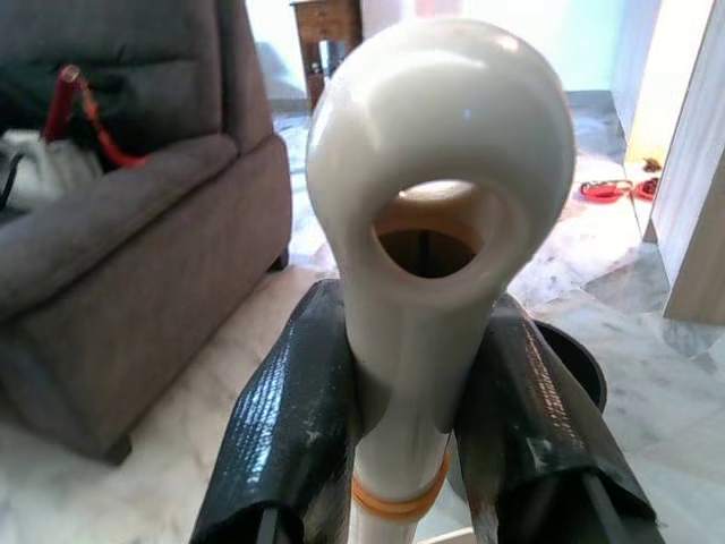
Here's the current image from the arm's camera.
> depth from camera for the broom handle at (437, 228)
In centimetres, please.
Somewhere near 7 cm.
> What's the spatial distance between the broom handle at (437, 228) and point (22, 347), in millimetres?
I get 978 mm.
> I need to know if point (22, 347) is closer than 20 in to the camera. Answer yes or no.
No
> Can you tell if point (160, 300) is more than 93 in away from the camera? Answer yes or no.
No
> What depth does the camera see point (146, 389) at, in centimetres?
I'd say 98 cm.
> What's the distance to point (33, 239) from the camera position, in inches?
I'd say 32 in.
